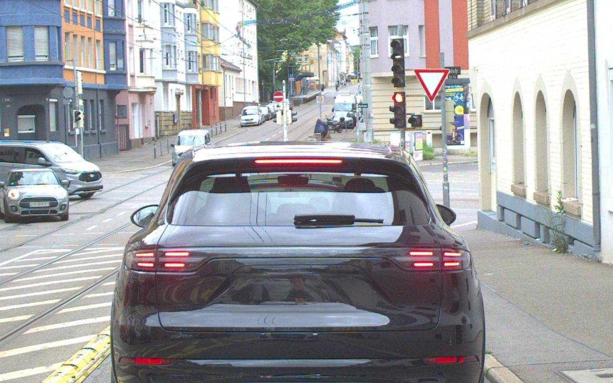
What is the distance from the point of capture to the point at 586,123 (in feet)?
77.1

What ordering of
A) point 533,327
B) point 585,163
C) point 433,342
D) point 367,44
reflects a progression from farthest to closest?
point 367,44 → point 585,163 → point 533,327 → point 433,342

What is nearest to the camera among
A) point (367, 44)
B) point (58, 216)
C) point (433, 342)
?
point (433, 342)

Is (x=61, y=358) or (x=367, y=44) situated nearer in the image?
(x=61, y=358)

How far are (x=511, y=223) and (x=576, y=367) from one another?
20.2 metres

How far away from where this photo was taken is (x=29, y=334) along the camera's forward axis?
14.4 metres

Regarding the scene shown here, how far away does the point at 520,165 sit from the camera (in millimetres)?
29940

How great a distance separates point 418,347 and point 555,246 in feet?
60.9

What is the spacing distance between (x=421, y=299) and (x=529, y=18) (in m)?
21.2

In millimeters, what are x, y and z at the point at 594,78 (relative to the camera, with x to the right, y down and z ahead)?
(4208, -1643, 21925)

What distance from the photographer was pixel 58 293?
18852 millimetres

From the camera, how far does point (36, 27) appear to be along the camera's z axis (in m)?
74.6

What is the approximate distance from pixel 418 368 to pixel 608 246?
551 inches

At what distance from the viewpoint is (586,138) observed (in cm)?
2356

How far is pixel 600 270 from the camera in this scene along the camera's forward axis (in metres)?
19.7

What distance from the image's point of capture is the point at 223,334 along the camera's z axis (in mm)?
7301

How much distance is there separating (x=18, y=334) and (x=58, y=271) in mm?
8849

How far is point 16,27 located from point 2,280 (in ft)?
178

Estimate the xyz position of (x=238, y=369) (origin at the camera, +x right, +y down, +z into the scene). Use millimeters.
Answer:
(-330, 858, 7266)

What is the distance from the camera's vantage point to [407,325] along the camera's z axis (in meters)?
7.18

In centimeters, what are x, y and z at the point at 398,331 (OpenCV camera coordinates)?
(45, 67, 727)

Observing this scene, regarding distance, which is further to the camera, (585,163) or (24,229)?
(24,229)

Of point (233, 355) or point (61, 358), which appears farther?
point (61, 358)
